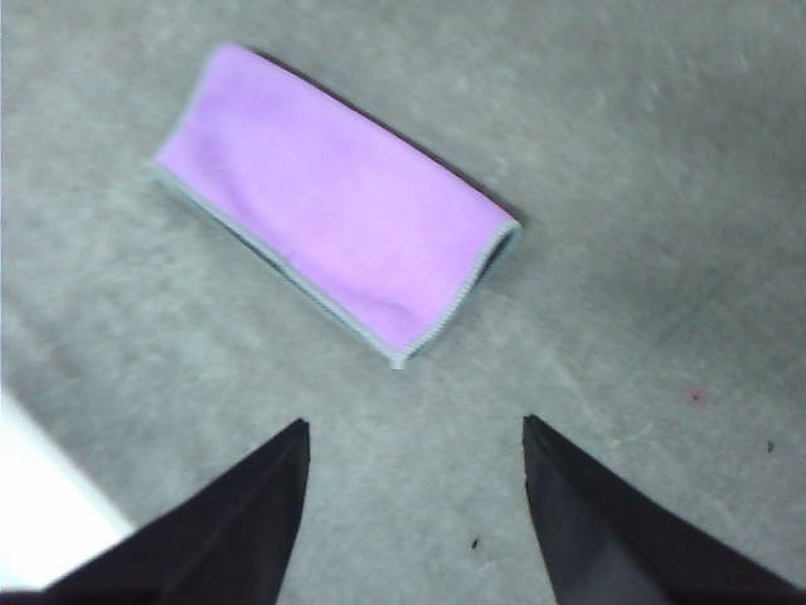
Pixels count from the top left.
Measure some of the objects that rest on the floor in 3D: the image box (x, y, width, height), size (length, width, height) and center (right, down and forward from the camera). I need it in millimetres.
purple cloth: [156, 44, 362, 323], [235, 107, 22], [-53, -70, 356] mm

